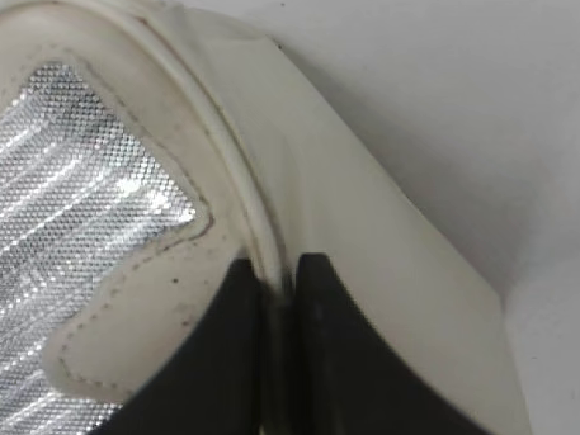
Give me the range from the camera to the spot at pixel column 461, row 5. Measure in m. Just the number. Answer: 0.228
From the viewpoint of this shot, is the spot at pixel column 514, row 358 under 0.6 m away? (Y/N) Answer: Y.
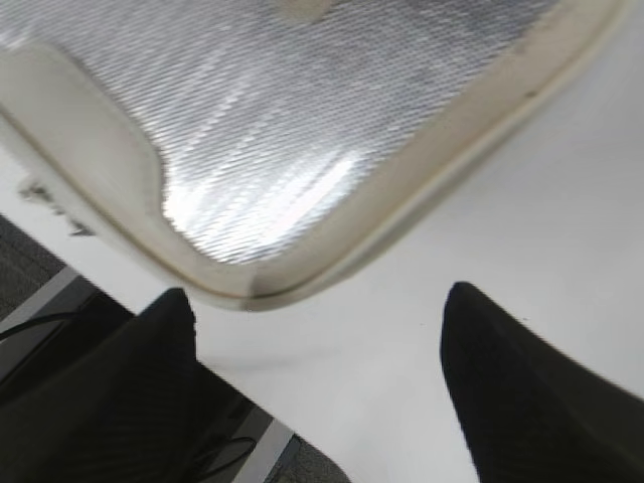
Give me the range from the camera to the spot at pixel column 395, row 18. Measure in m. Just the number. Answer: 0.134
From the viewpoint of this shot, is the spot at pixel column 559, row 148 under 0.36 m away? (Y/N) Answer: Y.
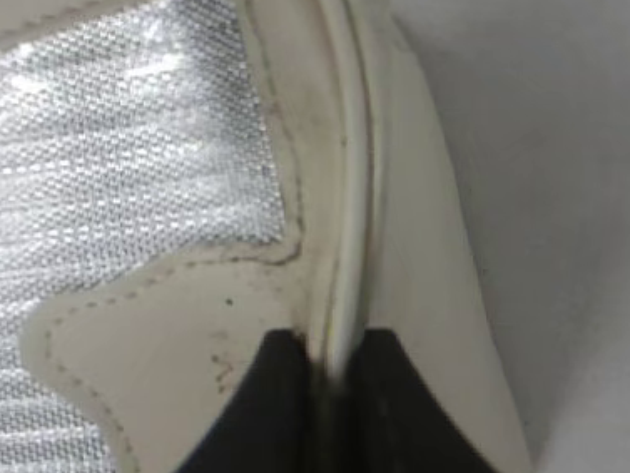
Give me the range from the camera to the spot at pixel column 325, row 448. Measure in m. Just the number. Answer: 0.105
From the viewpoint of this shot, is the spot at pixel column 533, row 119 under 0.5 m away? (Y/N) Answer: Y.
